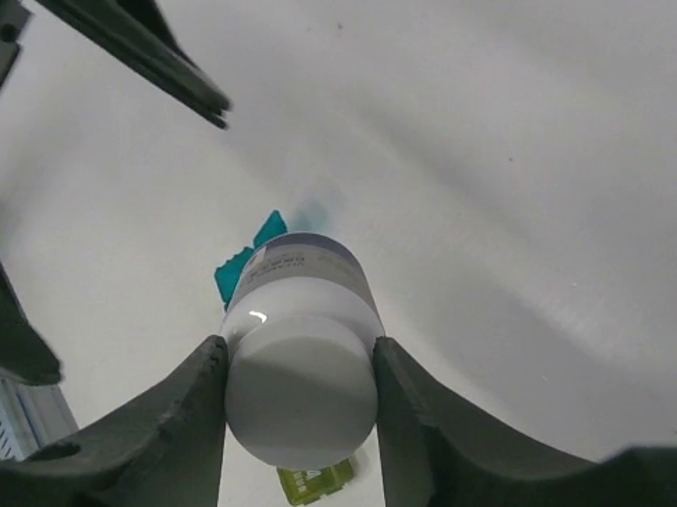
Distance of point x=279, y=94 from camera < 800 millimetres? Yes.
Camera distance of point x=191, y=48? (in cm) 49.1 centimetres.
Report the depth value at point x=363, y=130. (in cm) 37.9 centimetres.
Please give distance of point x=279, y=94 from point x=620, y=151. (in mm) 243 millimetres.
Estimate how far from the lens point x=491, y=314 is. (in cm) 31.1 centimetres.
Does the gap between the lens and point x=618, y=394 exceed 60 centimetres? No.
